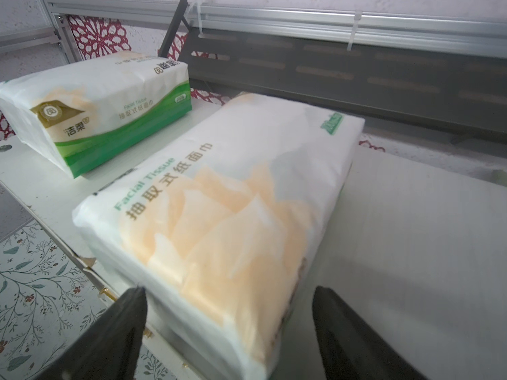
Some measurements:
### Going sideways from the left border of the picture to the green tag at column 331, row 123, would the path cross the white tissue pack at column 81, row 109's horizontal position?
Yes.

### To widen the gap between the green tag at column 331, row 123 and the white tissue pack by nudging only the white tissue pack, which side of the white tissue pack do you touch, right or left, in the camera's view?
Right.

